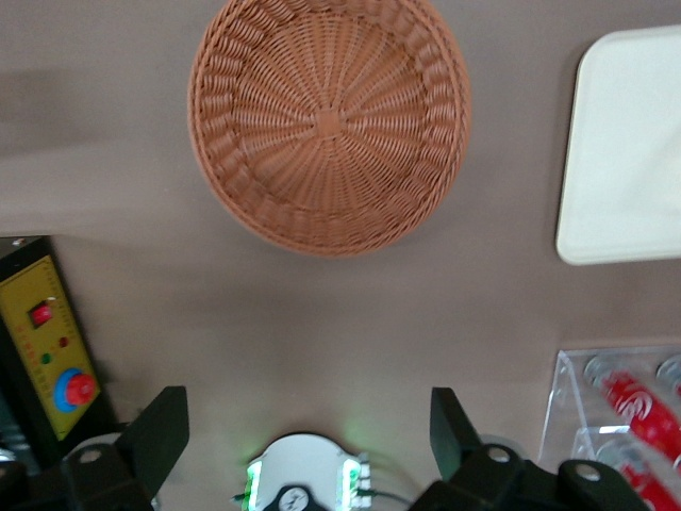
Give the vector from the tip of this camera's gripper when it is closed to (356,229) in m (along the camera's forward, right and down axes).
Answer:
(0.335, 0.028, -0.091)

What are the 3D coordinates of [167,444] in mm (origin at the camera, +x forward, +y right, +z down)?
(131, -56, 59)

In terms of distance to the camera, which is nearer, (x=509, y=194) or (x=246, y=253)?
(x=509, y=194)

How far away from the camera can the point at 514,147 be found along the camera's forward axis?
0.487 meters

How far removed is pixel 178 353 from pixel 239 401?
124 mm

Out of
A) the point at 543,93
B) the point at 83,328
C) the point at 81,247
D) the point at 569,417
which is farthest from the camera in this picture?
the point at 569,417

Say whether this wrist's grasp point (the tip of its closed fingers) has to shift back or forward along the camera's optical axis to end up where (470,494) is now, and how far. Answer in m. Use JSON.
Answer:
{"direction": "back", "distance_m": 0.078}

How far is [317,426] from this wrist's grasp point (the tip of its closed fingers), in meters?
0.554

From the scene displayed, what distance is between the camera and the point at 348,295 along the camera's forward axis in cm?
57.1

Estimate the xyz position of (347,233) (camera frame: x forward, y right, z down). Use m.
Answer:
(0.498, 0.005, -0.033)

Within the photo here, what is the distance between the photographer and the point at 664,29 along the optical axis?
0.434m

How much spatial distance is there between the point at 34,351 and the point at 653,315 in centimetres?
82.1

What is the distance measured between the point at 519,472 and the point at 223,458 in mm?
715

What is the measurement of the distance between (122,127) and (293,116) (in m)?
0.203

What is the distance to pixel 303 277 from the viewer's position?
561mm

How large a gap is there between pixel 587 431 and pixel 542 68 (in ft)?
1.543

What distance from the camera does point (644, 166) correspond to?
0.492 metres

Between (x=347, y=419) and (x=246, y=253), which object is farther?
(x=347, y=419)

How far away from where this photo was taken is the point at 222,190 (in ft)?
1.506

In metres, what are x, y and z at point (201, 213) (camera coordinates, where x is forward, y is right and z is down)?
(0.525, -0.180, -0.061)

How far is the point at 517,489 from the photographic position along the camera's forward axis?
96mm

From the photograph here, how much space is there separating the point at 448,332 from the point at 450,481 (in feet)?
1.721

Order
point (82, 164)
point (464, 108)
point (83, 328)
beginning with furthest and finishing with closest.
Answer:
point (83, 328) > point (82, 164) > point (464, 108)

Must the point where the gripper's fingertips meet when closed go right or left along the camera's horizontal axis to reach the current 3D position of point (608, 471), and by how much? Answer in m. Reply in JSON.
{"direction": "right", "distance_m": 0.074}

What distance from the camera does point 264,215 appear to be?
0.486 meters

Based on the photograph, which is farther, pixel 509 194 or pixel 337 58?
pixel 509 194

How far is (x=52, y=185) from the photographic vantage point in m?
0.511
